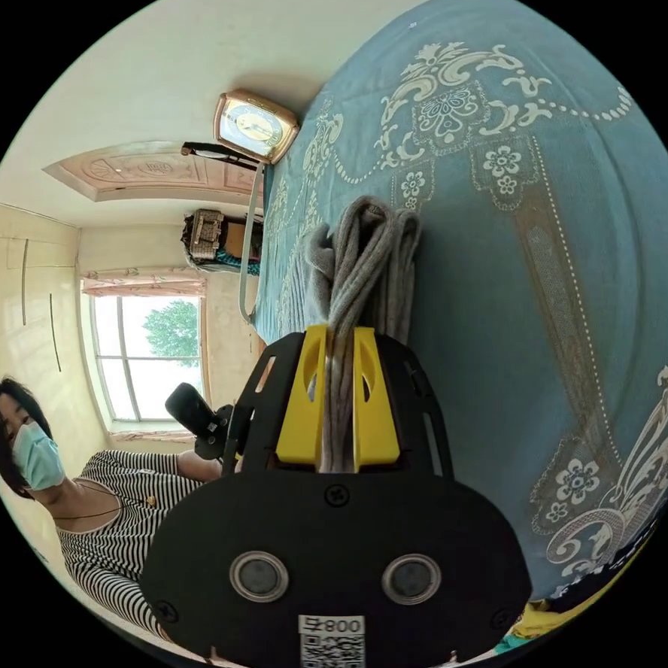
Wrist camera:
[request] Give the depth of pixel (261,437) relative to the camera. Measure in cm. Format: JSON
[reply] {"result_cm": 6.3}
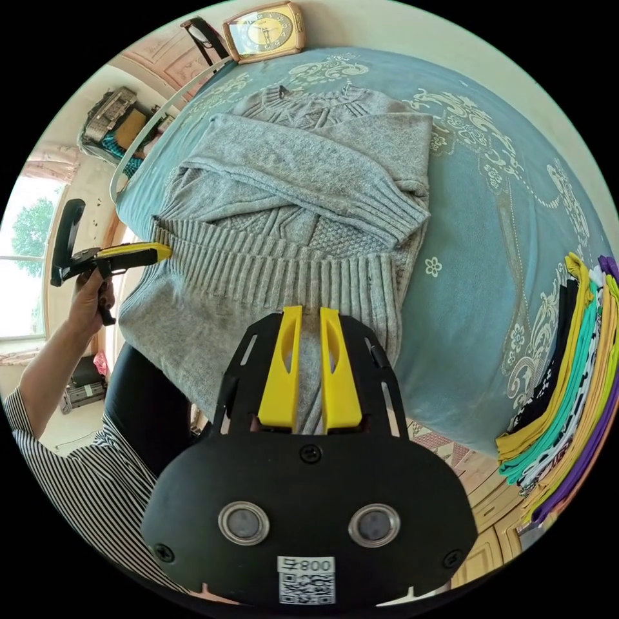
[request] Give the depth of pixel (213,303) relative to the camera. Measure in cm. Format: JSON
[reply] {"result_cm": 19.7}
